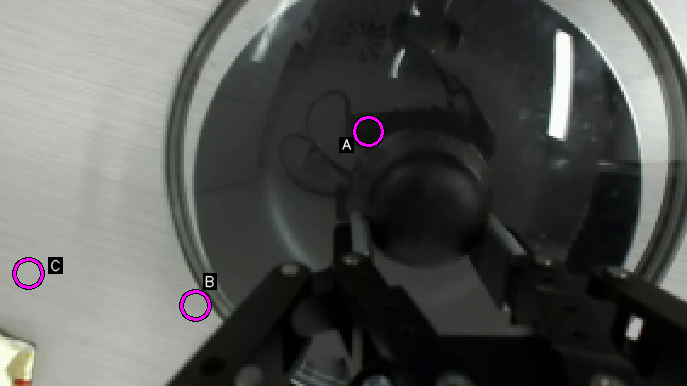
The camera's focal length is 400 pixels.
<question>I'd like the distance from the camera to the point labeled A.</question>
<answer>204mm</answer>
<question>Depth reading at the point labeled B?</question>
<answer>366mm</answer>
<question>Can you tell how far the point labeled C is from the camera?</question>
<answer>377mm</answer>
